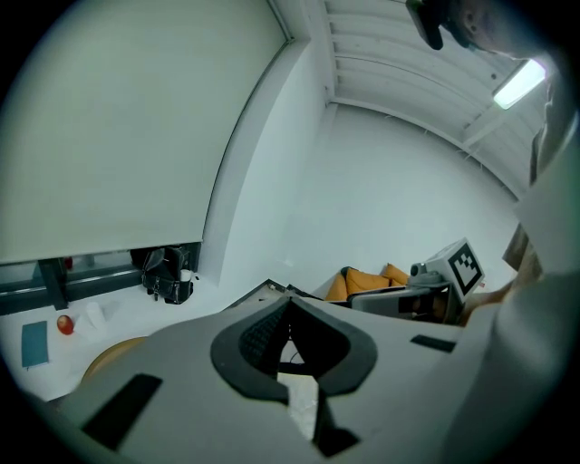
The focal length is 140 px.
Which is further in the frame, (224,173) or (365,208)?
(365,208)

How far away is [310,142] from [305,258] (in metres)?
1.428

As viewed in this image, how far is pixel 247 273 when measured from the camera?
1.214m

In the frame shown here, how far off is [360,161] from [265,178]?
1263 millimetres

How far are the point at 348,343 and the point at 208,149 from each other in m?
0.946

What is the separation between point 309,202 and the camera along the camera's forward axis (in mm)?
1675

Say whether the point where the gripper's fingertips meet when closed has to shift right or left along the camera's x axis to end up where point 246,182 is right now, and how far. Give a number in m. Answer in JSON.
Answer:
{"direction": "left", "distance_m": 0.272}

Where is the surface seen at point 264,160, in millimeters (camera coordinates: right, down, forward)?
(-176, -482, 852)

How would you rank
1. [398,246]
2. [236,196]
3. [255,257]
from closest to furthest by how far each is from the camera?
[236,196], [255,257], [398,246]

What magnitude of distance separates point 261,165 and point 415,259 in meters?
1.988

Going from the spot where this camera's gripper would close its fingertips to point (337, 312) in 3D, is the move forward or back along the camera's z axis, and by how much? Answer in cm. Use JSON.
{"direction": "back", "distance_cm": 3.6}

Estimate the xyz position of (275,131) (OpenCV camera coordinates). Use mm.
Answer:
(-106, -693, 817)

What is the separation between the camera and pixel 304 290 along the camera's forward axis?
1778mm

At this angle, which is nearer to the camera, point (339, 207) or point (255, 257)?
point (255, 257)

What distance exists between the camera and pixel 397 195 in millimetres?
1382

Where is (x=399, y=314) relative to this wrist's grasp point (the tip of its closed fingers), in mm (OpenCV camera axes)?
(121, 45, 12)

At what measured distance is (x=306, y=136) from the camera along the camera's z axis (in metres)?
1.276

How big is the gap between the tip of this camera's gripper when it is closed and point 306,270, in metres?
1.710

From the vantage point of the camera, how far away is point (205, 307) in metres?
0.793

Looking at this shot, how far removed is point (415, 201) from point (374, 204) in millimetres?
552

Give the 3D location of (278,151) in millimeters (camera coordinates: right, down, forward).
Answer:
(-90, -618, 959)

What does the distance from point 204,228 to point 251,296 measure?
1.014 metres

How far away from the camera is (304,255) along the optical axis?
173.9 centimetres

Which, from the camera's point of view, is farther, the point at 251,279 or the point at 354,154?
the point at 354,154

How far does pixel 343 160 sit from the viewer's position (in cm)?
153.6

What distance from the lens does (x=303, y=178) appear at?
5.489 feet

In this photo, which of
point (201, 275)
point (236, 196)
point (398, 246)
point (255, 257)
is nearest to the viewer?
point (236, 196)
